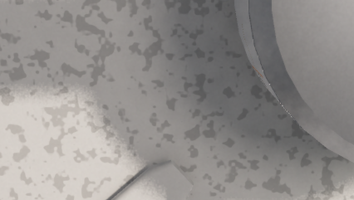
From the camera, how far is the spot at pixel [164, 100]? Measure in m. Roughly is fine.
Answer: 0.15 m
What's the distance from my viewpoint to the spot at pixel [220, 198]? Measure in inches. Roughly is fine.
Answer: 6 in
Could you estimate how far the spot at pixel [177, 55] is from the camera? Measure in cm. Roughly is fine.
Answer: 15 cm
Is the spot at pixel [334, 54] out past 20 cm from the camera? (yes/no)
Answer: No
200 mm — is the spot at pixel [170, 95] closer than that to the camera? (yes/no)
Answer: Yes
